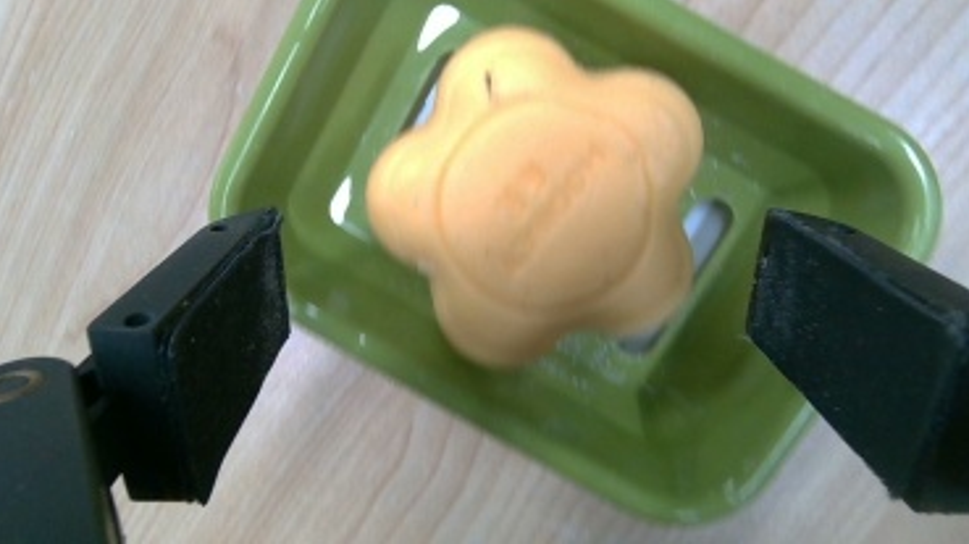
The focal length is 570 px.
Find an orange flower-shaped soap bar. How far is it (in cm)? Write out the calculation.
Pixel: (523, 193)
Endpoints: (385, 155), (688, 260)
Apparent span = sqrt((688 - 385)^2 + (260 - 155)^2) = 321 px
True span ≈ 6.0 cm
Depth = focal length * true span / apparent span = 570 * 6.0 / 321 = 10.7 cm
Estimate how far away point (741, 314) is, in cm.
12.8
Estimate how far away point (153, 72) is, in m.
0.149
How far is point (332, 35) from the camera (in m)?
0.118
